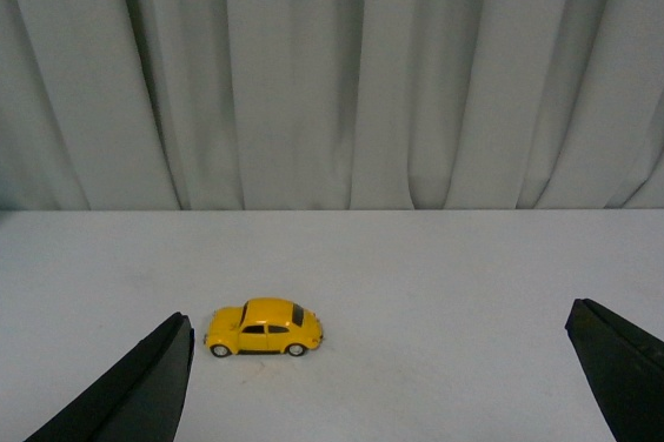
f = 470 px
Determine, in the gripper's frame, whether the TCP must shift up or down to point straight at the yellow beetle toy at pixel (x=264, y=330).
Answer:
down
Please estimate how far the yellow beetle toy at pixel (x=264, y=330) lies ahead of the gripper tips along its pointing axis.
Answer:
0.214m
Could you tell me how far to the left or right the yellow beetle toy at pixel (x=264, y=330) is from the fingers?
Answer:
left: 0.058m
